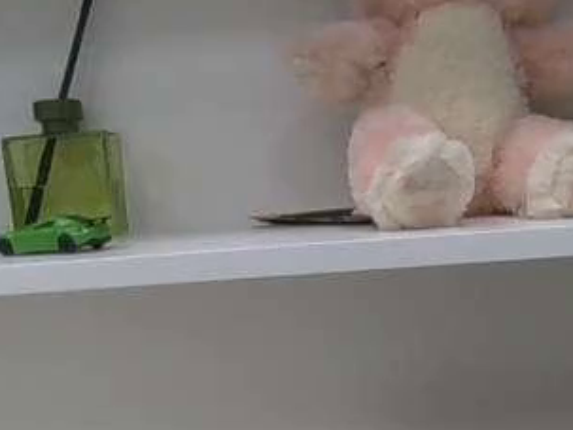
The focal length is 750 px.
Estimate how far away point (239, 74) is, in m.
0.64
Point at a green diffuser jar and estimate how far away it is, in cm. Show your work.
Location: (63, 171)
Endpoints: (7, 176), (122, 165)
Size in pixels = √((122 − 7)² + (176 − 165)²) = 116 px
Physical size ≈ 9.7 cm
Depth = focal length × physical size ÷ size in pixels = 750 × 9.7 ÷ 116 = 62.7 cm
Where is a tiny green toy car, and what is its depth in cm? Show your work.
Location: (63, 233)
Endpoints: (0, 237), (110, 233)
Size in pixels = √((110 − 0)² + (237 − 233)²) = 110 px
Physical size ≈ 7.1 cm
Depth = focal length × physical size ÷ size in pixels = 750 × 7.1 ÷ 110 = 48.4 cm
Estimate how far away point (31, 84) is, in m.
0.65
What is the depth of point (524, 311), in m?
0.68
